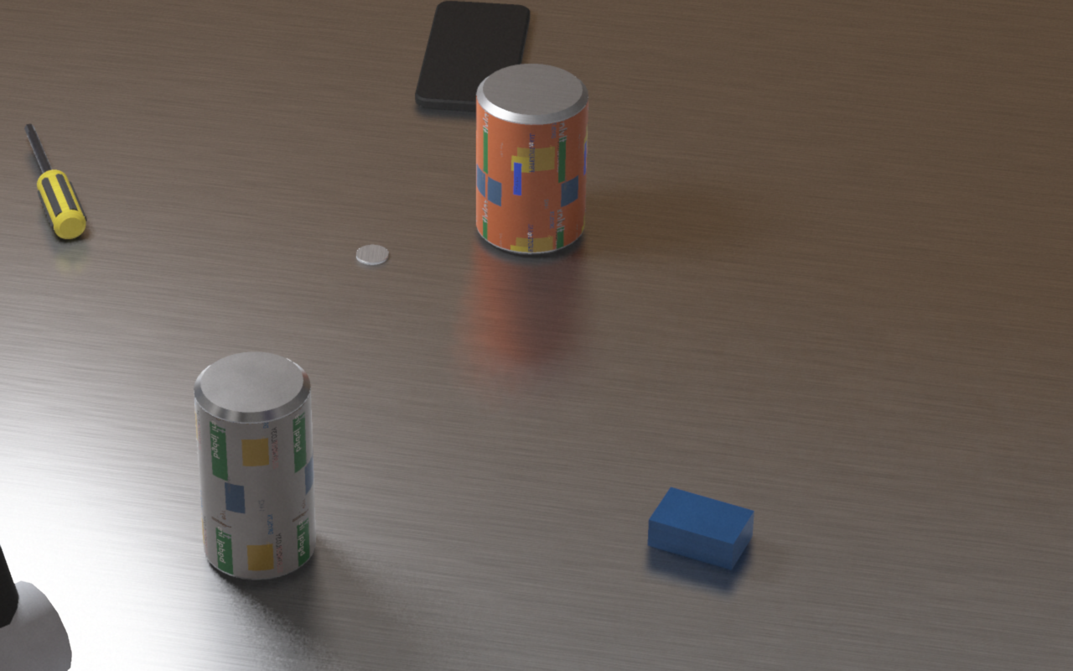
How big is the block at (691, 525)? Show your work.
True span ~ 5.8 cm
Edge pixels: (653, 514), (748, 542)
Apparent span = sqrt((748 - 653)**2 + (542 - 514)**2) = 99 px
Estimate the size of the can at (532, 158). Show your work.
True span ~ 12.7 cm
Edge pixels: (532, 64), (532, 254)
Apparent span = 254 - 64 = 190 px
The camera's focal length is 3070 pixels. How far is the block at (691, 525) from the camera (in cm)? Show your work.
Depth = focal length * true span / apparent span = 3070 * 5.8 / 99 = 179.9 cm
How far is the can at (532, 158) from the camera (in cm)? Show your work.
Depth = focal length * true span / apparent span = 3070 * 12.7 / 190 = 205.2 cm
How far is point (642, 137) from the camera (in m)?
2.187
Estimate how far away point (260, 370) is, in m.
1.744
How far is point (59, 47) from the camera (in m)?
2.279
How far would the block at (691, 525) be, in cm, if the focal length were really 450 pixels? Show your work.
Depth = focal length * true span / apparent span = 450 * 5.8 / 99 = 26.4 cm
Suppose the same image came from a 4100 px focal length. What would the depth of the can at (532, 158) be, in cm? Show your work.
Depth = focal length * true span / apparent span = 4100 * 12.7 / 190 = 274.1 cm
